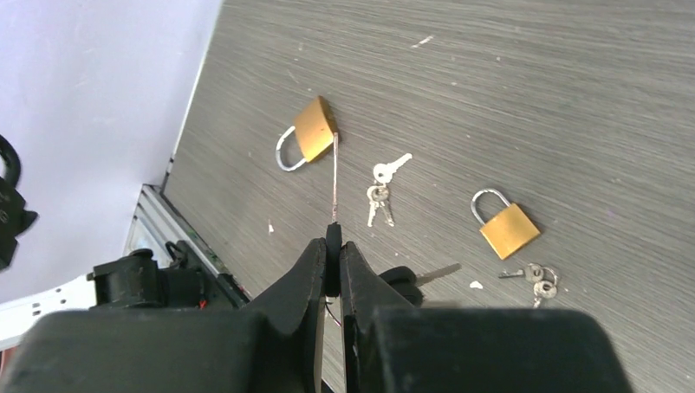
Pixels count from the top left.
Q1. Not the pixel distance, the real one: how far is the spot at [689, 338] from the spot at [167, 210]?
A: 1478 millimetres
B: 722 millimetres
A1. B

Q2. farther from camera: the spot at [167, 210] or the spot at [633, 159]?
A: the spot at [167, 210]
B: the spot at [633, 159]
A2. A

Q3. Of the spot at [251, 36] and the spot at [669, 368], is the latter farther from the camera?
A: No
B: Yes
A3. A

